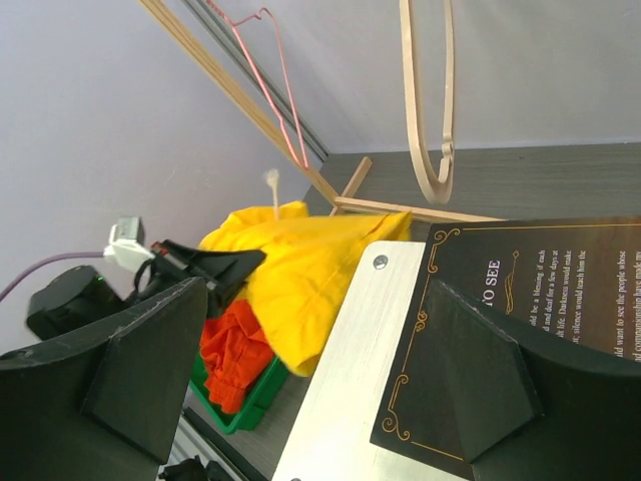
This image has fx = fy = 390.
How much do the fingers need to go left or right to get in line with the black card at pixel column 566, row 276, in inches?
Right 5.1in.
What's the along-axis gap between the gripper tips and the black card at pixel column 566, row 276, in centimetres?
3.4cm.
